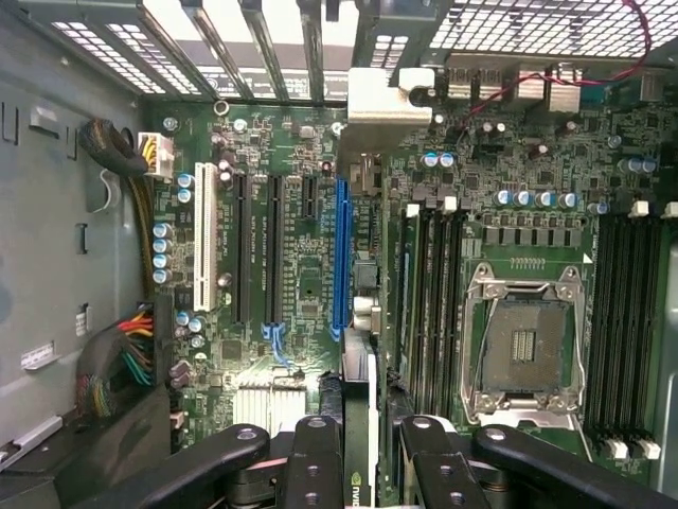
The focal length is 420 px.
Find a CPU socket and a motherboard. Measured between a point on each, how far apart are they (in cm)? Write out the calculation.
CPU socket: pixel (523, 373), depth: about 26.2 cm
Motherboard: pixel (519, 228), depth: about 25.7 cm
Gap across the image: about 9.1 cm
Depth gap = 26.2 - 25.7 = 0.5 cm
Distance = sqrt(gap across the image^2 + depth gap^2) = sqrt(9.1^2 + 0.5^2) = 9.1 cm
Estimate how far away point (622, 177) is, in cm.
25.6
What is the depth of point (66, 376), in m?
0.18
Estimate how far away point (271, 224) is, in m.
0.25
